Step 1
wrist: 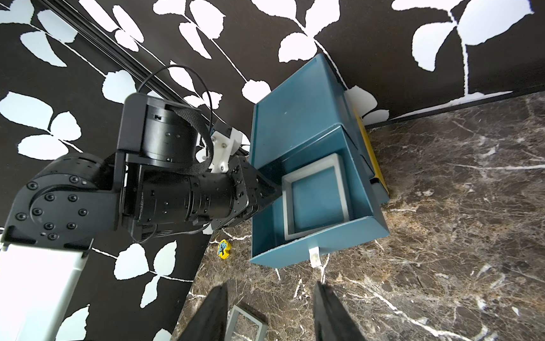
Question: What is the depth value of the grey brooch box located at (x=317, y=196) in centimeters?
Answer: 32.8 centimeters.

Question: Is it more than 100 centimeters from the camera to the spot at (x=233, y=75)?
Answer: No.

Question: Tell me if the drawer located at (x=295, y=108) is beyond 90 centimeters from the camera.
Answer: No.

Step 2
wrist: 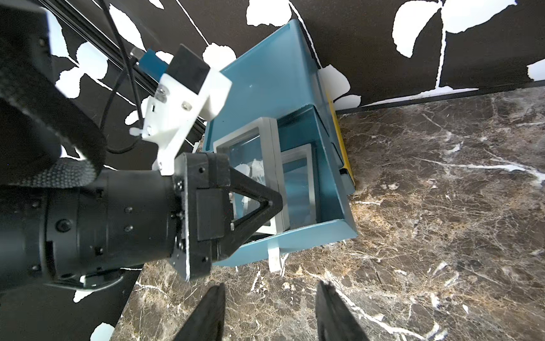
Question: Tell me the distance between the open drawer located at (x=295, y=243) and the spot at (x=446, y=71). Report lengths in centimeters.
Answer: 38.6 centimeters.

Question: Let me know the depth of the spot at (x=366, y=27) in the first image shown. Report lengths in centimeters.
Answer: 37.8 centimeters.

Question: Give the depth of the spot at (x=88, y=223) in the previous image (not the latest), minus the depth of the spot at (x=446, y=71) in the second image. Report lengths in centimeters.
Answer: -21.8 centimeters.

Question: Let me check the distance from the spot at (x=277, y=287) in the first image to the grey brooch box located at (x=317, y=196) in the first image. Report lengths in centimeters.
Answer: 28.5 centimeters.

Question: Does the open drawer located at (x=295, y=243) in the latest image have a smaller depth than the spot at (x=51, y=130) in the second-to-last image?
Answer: Yes.

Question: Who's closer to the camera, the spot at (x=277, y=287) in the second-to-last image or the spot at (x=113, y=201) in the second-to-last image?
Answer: The spot at (x=113, y=201) in the second-to-last image.

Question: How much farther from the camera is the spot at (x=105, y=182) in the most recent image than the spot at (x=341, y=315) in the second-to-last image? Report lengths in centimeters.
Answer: 4.2 centimeters.

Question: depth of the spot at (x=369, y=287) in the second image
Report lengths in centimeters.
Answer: 33.4 centimeters.

